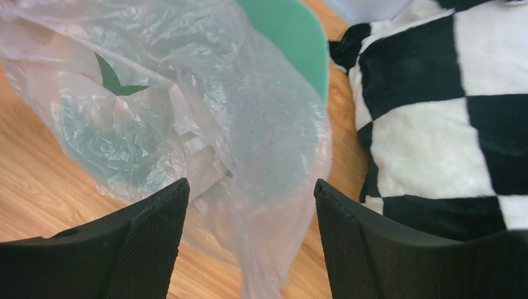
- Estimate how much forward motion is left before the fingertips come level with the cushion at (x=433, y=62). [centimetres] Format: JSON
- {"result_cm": 28.3}
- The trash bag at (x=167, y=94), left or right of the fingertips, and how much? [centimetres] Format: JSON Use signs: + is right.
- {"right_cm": -6.1}
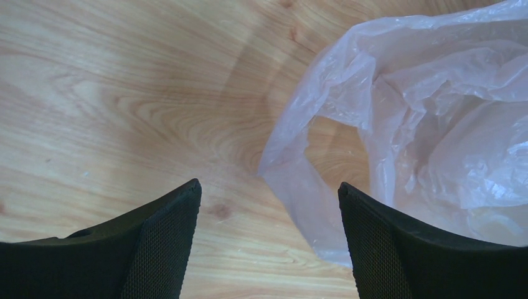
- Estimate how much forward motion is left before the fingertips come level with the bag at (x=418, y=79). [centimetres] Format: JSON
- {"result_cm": 10.9}
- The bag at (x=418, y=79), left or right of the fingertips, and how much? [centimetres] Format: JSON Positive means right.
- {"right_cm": 12.3}
